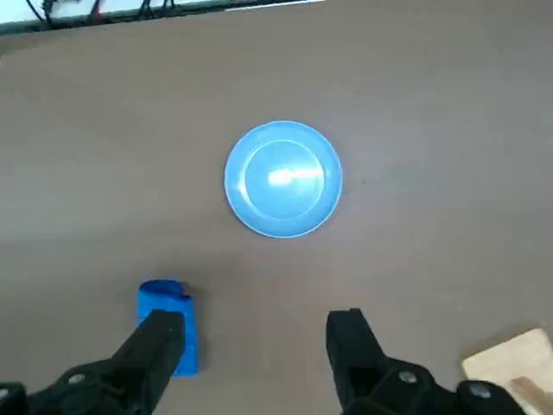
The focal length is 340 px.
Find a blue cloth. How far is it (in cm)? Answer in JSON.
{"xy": [158, 294], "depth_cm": 57.0}
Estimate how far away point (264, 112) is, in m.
0.581
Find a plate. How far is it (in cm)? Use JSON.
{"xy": [282, 170], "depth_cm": 58.0}
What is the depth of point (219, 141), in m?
0.584
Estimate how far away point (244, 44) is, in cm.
57.3
